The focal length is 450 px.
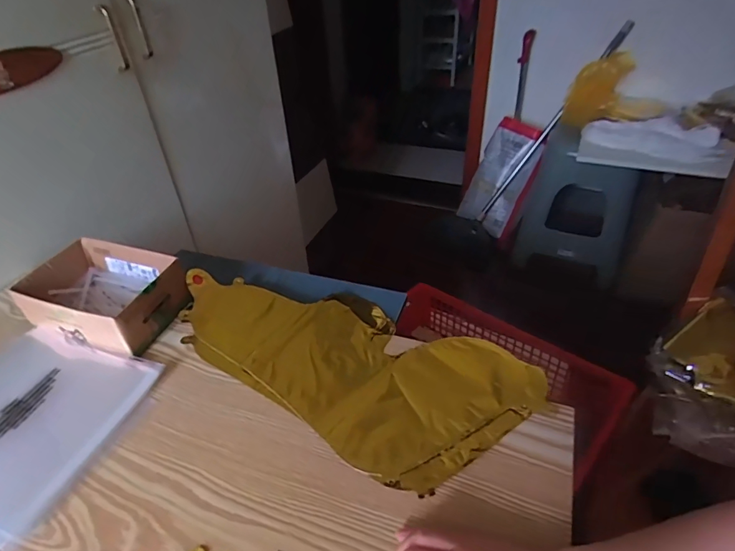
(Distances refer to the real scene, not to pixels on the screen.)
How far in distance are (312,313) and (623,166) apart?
1.611 m

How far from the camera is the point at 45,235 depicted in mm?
728

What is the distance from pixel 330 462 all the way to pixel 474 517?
0.445 ft

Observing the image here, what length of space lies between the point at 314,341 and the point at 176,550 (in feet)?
0.811

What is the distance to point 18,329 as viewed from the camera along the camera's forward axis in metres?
0.600

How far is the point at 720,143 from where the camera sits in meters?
1.767

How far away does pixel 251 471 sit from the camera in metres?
0.425

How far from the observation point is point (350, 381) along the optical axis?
501mm

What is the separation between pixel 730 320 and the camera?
0.841 m

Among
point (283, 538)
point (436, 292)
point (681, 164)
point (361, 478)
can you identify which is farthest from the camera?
point (681, 164)

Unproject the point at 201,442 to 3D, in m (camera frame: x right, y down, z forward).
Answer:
(-0.171, 0.171, 0.450)

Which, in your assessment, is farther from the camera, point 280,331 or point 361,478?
point 280,331

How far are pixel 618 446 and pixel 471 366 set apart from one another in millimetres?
489

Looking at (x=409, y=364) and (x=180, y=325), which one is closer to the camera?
(x=409, y=364)

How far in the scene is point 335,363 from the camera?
20.45 inches

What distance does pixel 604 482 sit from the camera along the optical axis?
82.8 cm

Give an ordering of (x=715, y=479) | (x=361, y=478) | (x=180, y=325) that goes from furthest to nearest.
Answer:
1. (x=715, y=479)
2. (x=180, y=325)
3. (x=361, y=478)

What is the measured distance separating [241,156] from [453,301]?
2.839ft

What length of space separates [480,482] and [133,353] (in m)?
0.413

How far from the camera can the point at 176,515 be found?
1.290 ft

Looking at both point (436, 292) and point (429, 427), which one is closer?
point (429, 427)

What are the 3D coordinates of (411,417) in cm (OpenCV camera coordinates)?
(4.4, 14.6, 46.5)

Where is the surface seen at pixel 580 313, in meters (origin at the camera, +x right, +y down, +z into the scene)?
(0.876, 0.157, 1.914)
